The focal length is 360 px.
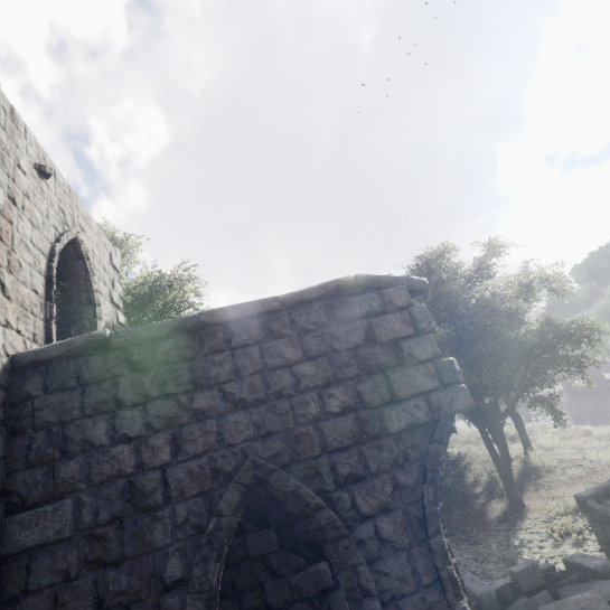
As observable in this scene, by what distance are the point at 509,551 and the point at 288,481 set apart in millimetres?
10723

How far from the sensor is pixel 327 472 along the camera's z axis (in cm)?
471

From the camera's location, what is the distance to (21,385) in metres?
4.72

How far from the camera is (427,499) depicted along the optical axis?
15.2ft

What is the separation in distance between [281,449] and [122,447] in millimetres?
1988

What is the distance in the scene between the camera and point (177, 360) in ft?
16.6

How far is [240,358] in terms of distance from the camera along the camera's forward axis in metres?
5.15

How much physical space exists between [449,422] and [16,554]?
5.38m

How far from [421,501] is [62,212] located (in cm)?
828

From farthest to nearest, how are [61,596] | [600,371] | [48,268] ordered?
1. [600,371]
2. [48,268]
3. [61,596]

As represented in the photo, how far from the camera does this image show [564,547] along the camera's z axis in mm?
10778

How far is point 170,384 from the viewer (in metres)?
4.92

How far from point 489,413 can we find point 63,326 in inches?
577

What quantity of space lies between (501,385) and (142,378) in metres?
11.9

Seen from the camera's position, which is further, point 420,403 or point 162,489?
point 420,403

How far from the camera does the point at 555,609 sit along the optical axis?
21.0 feet

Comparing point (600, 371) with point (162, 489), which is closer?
point (162, 489)

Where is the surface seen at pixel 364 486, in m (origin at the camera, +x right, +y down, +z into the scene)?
(0.75, 2.30, 4.69)

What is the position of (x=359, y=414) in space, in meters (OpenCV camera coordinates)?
(0.76, 1.50, 5.03)

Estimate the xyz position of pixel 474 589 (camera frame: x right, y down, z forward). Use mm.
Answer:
(3182, 5333, 7067)

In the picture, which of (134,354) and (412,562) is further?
(134,354)

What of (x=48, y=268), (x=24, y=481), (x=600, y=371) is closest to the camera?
(x=24, y=481)

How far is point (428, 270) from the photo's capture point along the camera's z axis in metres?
15.4
